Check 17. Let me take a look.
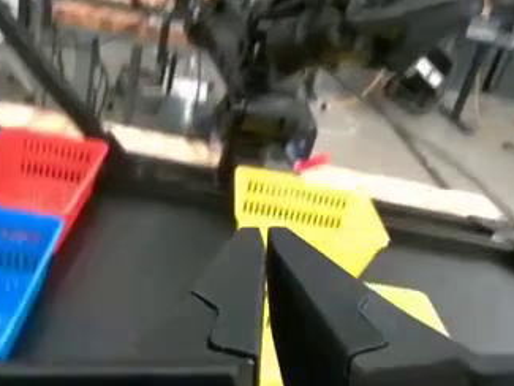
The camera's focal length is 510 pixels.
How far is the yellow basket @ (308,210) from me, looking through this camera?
Roughly 22.5 inches.
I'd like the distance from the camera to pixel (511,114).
Roughly 168.1 inches.
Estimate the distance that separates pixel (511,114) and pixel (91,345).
Roughly 177.8 inches.
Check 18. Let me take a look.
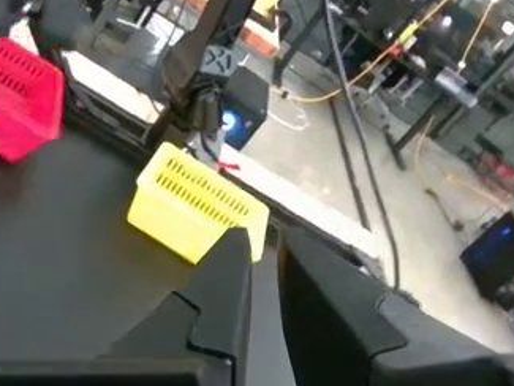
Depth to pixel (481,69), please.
Roughly 153.7 inches.
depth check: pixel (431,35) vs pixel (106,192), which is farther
Pixel (431,35).
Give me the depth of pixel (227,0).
Roughly 21.6 inches.
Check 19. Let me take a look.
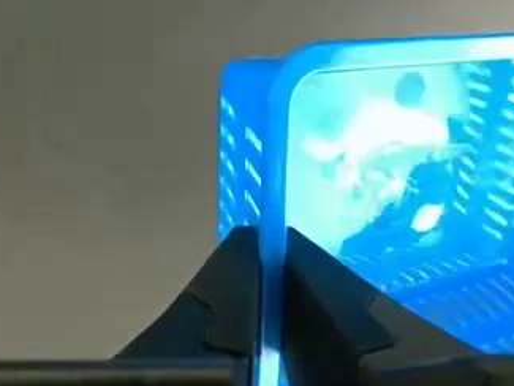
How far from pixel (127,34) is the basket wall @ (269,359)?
Roughly 7.0 inches.
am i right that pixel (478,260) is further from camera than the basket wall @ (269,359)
Yes.
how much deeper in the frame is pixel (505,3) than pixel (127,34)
Roughly 3.4 inches.
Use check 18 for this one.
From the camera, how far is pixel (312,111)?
Roughly 162.8 inches.
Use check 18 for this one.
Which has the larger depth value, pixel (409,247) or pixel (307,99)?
Pixel (307,99).
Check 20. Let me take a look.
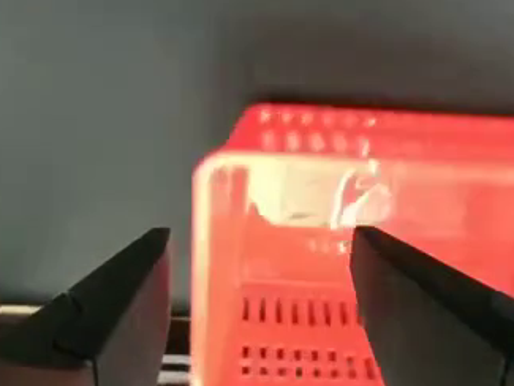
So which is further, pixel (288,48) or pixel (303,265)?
Pixel (303,265).
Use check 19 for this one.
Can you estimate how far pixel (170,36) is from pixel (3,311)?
Roughly 5.7 inches.
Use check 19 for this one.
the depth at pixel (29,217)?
Roughly 8.8 inches.
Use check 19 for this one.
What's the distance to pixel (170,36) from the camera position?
Roughly 9.3 inches.
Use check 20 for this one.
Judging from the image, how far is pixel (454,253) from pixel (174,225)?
Roughly 4.6 inches.
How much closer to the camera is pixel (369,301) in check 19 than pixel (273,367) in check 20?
5.6 inches.
